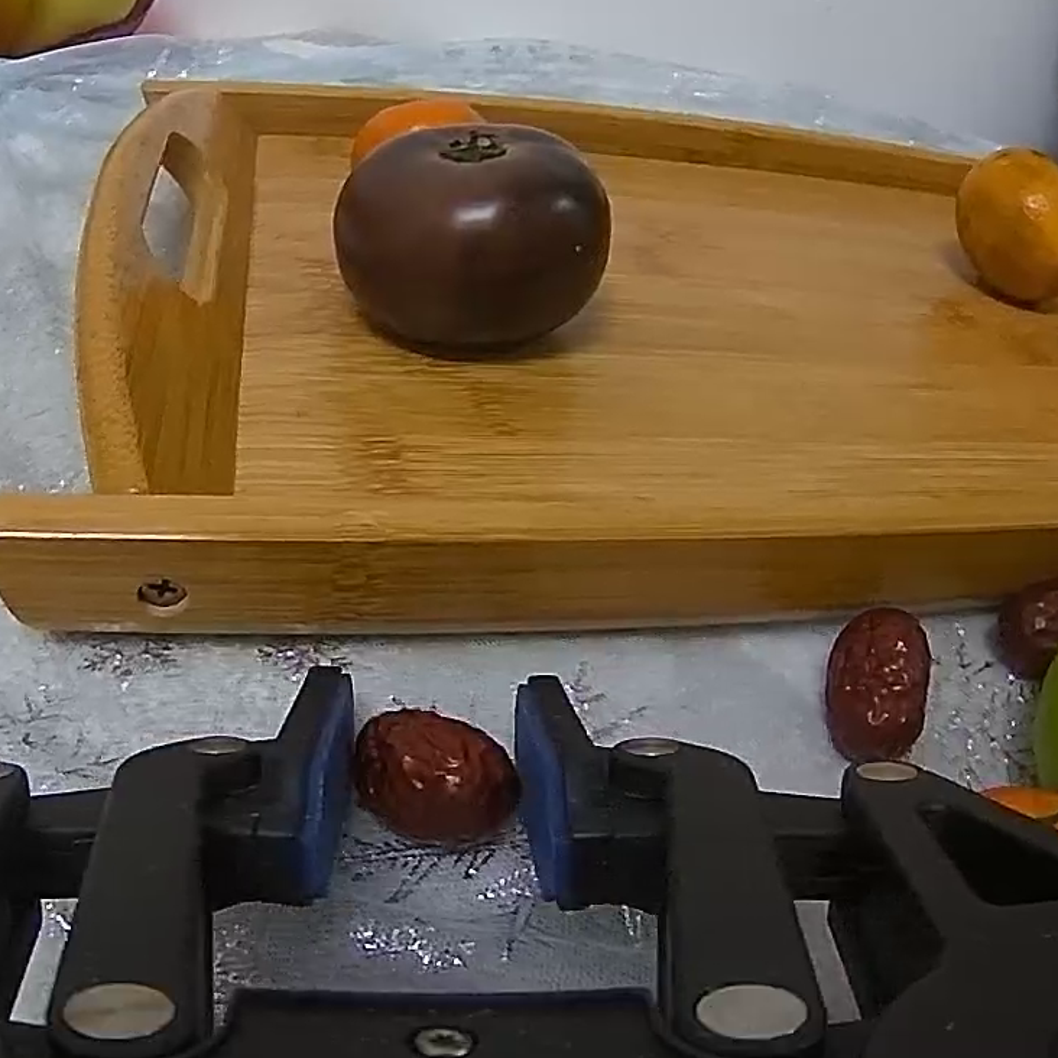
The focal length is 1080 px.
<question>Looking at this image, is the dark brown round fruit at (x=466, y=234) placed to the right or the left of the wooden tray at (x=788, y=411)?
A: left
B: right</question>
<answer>A</answer>
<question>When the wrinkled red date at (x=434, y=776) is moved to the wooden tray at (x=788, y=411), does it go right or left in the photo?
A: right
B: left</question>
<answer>A</answer>
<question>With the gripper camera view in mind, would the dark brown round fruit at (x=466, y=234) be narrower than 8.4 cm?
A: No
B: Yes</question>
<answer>B</answer>
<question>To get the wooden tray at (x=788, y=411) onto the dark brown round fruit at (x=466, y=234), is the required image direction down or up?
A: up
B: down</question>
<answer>A</answer>
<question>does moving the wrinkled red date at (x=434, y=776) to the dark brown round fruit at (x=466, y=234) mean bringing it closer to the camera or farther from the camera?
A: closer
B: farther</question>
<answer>B</answer>
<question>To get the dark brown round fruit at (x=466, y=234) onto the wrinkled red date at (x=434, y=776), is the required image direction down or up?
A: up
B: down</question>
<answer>B</answer>
